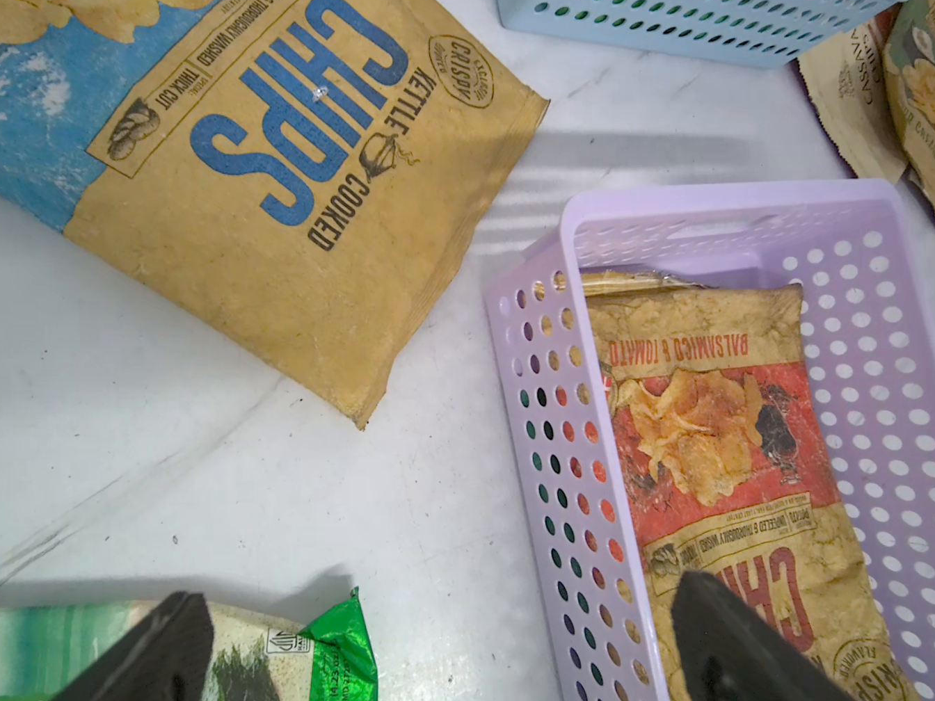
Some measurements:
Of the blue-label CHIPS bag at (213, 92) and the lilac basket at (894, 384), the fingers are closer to the blue-label CHIPS bag.
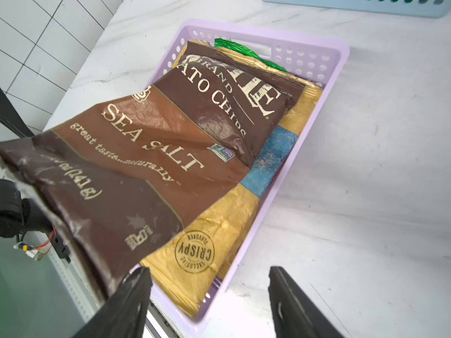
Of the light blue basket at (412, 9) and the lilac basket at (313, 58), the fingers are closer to the lilac basket.
